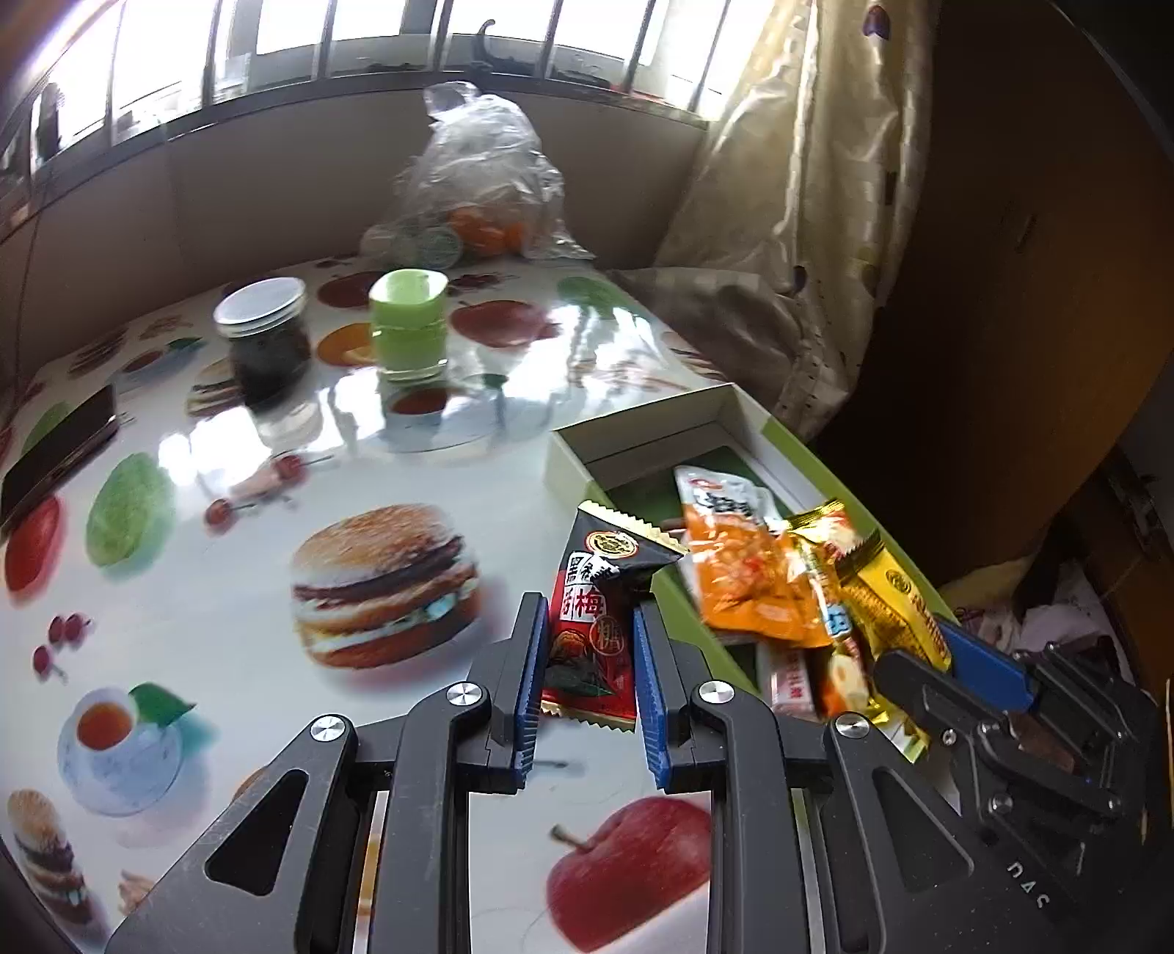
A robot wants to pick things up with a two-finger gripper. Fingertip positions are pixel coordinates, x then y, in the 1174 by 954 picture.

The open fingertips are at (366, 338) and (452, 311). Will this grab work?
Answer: Yes

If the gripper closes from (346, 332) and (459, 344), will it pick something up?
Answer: Yes

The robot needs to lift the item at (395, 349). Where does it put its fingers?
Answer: [[357, 329], [461, 320]]

